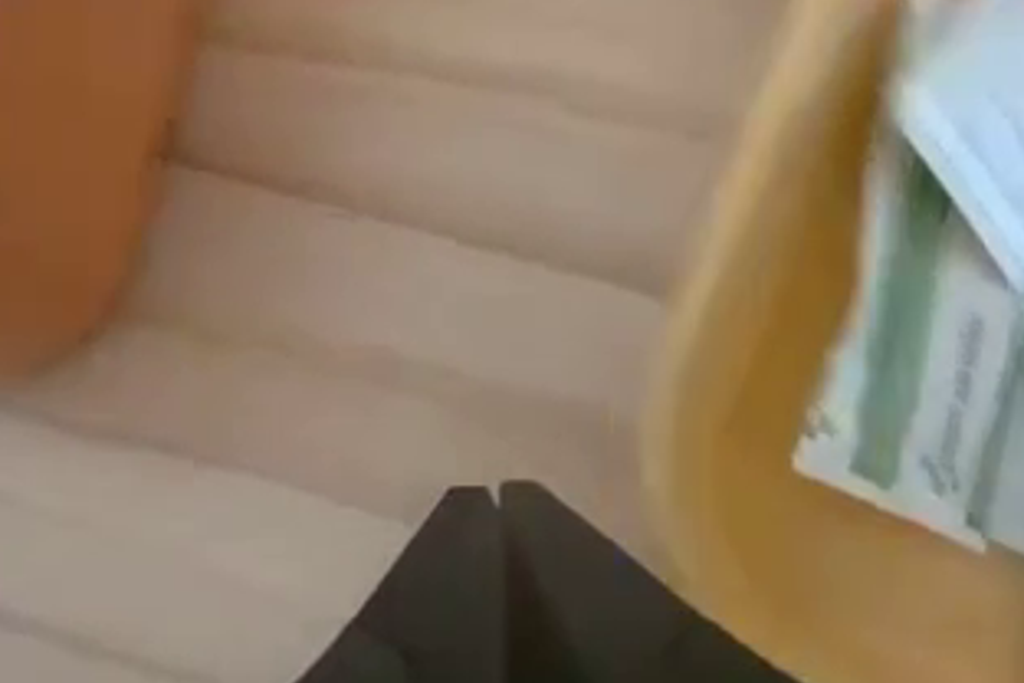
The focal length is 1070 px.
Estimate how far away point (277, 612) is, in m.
0.185
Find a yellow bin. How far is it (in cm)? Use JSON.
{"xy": [923, 632], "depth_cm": 16.1}
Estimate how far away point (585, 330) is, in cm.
18.4
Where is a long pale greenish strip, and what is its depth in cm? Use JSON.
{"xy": [904, 307], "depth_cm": 16.1}
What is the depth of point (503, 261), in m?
0.189
